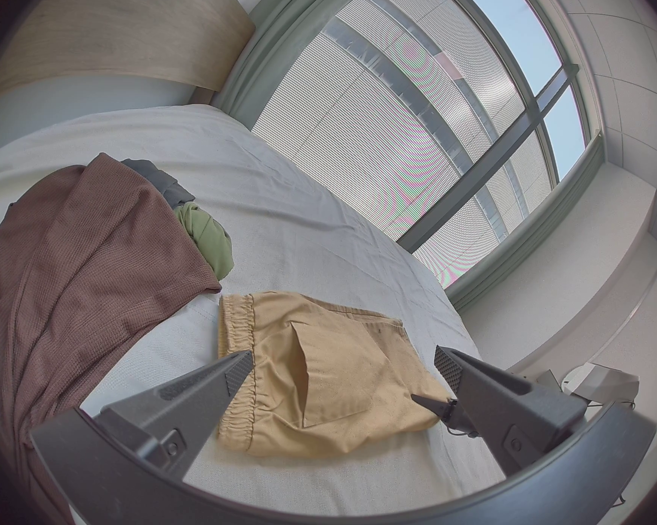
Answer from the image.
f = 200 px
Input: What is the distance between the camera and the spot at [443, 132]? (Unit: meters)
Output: Roughly 1.012 m.
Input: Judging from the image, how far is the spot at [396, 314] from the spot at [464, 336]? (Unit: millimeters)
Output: Approximately 715 mm.
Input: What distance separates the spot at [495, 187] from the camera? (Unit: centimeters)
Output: Close to 115.8 cm.
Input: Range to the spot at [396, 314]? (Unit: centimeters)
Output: Somewhere near 55.8 cm.
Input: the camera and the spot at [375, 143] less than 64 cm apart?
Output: No.
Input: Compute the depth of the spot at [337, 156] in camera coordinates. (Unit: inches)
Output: The camera is 43.2 in from the spot at [337, 156].
